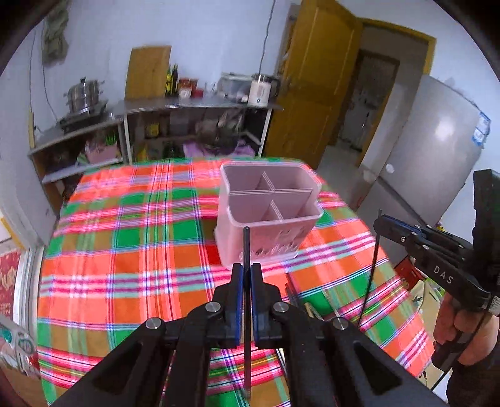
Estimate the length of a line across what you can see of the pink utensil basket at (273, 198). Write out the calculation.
True size ~ 17.2 cm
Edge pixels: (268, 162), (268, 263)
Size in the image = 263 - 162 = 101 px
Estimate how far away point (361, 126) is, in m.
3.158
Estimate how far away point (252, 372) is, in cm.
20.0
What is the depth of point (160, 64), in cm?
95.5
